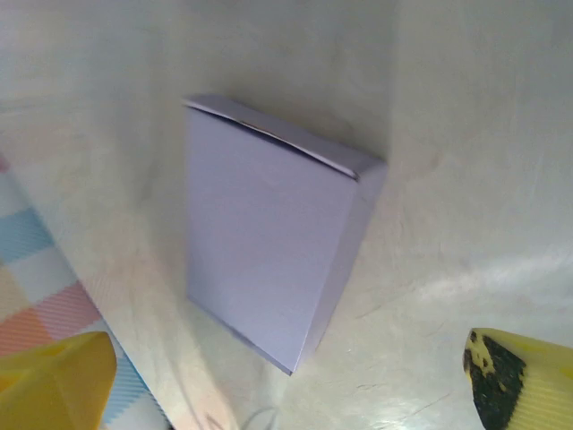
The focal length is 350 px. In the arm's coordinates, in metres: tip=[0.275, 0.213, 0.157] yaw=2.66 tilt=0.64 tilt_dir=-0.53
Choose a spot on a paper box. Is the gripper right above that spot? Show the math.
Paper box: at (269, 233)
Spot straight below the gripper: (439, 189)
Offset right in the image: about -0.098 m
Offset up in the image: about -0.042 m
Image right, in the arm's axes = (cos(yaw), sin(yaw)) = (cos(2.66), sin(2.66)) = (-0.886, 0.463)
Image up, in the arm's axes = (-sin(yaw), cos(yaw)) = (-0.463, -0.886)
Move = offset right * image right + offset up * image up = -0.098 * (-0.886, 0.463) + (-0.042) * (-0.463, -0.886) = (0.106, -0.008) m
Target = tip + move = (0.275, 0.213) + (0.106, -0.008) = (0.381, 0.205) m
Distance to move = sqrt(0.106^2 + (-0.008)^2) = 0.106 m
Lined up (within 0.02 m)? 0.106 >= 0.02, so no
